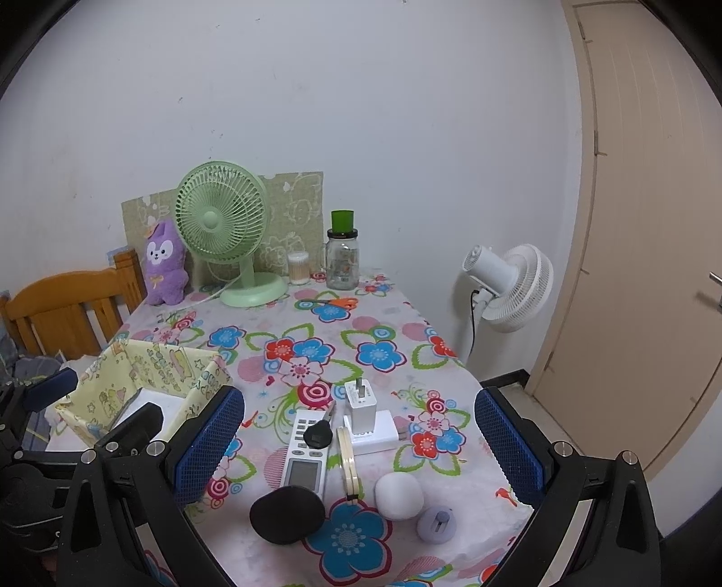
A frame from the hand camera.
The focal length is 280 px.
**Question:** What's the distance to the white remote at <307, 456> from the camera position, in m?
**Answer:** 0.256 meters

**Question:** which one closer to camera, the small lilac disc at <437, 524> or the white power bank at <372, 432>?
**Answer:** The small lilac disc

**Question:** closer one? the white ball at <400, 496> / the green fan at <221, 226>
**Answer:** The white ball

**Question:** depth of the plug adapter at <360, 404>
Use m.
**Answer:** 0.260 meters

**Question:** Give an estimate of the distance between the white power bank at <372, 432> and the small lilac disc at <437, 524>. Use m.
**Answer:** 0.123 meters

